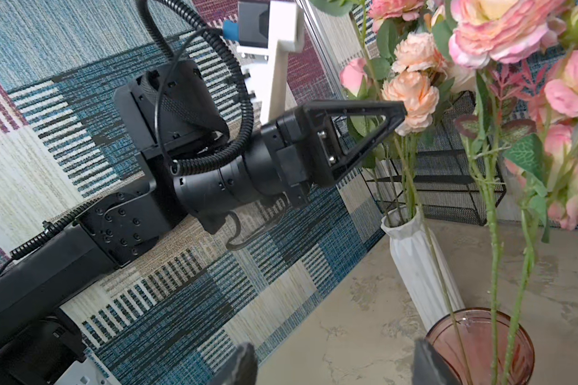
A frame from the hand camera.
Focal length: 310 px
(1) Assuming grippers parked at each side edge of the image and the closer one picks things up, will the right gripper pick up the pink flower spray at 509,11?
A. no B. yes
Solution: B. yes
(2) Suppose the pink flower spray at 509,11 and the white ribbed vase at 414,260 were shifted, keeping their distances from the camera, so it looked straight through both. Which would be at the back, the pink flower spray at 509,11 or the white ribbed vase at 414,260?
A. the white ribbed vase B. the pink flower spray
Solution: A. the white ribbed vase
